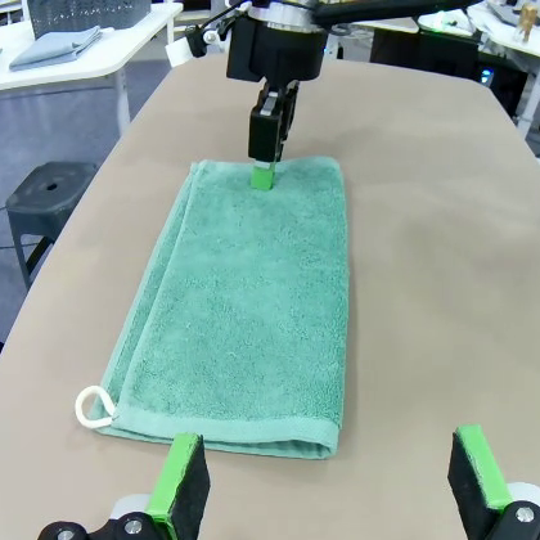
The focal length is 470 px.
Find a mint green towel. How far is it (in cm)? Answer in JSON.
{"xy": [246, 310], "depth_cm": 38.7}
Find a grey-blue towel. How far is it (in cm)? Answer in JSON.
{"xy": [53, 49], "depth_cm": 74.3}
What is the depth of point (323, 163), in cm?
52.3
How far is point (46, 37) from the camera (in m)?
0.809
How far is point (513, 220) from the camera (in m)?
0.522
